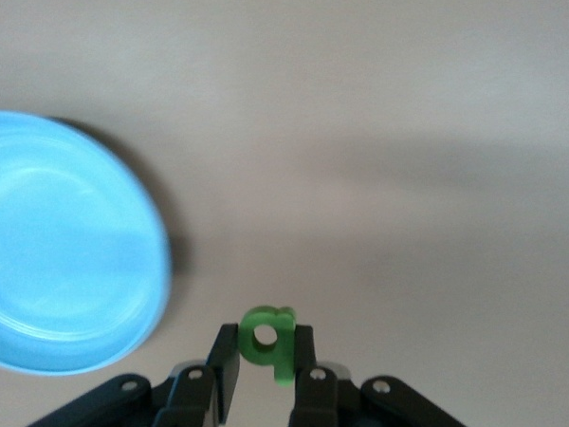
* **Distance (the surface at (127, 157), the surface at (48, 252)) (inches):** 3.9
* **camera depth of the surface at (6, 238) (inches):** 10.9
* **the surface at (162, 151) distance from lens (inches):** 10.4
* **Euclidean distance the surface at (462, 220) to the surface at (162, 151) (inches):** 8.9
* **lens-to-surface at (398, 302) distance (inches):** 11.5
* **depth to the surface at (20, 341) (inches):** 11.5
* **range to the surface at (462, 220) (inches):** 10.8
* **depth reading for the surface at (127, 157) (inches):** 10.4
